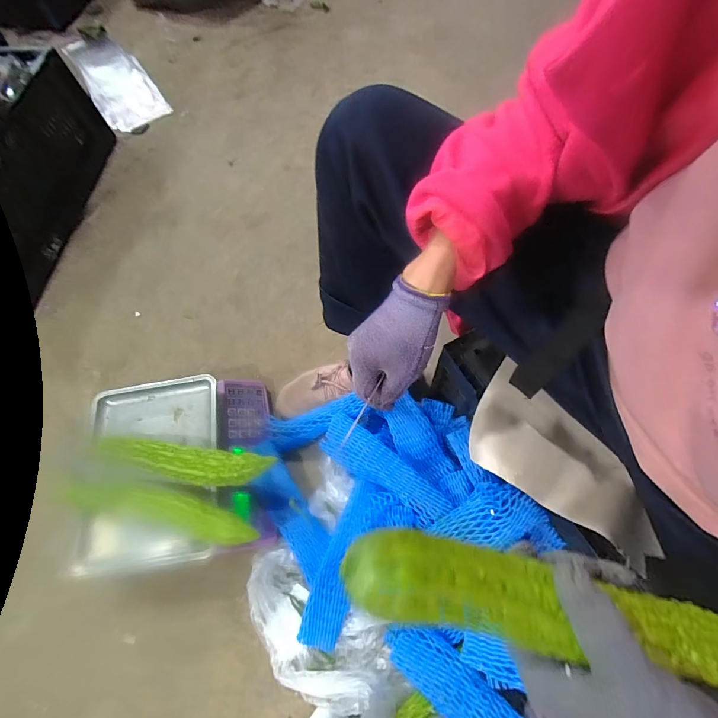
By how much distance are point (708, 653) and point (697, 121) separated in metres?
0.285

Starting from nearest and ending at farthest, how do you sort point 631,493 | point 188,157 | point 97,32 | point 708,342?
1. point 708,342
2. point 631,493
3. point 188,157
4. point 97,32

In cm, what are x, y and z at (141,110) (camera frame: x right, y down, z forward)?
(-57.6, -65.9, 99.5)

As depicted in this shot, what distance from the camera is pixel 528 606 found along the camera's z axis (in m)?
0.182

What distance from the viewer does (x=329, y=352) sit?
0.764m

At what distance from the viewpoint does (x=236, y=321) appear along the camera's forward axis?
30.54 inches

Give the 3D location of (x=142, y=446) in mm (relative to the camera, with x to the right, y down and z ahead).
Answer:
(-316, 128, 548)

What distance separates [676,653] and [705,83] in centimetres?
28.8

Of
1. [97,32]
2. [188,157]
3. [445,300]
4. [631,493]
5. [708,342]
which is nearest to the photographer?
[708,342]

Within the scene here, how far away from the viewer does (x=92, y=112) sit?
0.895m

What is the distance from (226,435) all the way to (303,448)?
133 millimetres

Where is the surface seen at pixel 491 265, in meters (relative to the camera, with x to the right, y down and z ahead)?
(0.119, -0.084, 0.338)

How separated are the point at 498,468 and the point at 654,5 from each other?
0.380 m

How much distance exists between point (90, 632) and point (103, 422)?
31.9 centimetres

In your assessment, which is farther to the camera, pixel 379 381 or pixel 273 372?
pixel 273 372

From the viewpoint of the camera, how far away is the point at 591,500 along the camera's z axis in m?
0.403

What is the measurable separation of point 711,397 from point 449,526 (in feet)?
1.090

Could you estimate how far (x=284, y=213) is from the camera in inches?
35.08

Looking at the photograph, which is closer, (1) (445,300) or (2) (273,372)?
(1) (445,300)

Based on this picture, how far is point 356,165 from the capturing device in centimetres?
34.1

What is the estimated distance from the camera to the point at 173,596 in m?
0.590

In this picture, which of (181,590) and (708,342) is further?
(181,590)

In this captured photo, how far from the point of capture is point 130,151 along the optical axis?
959 mm
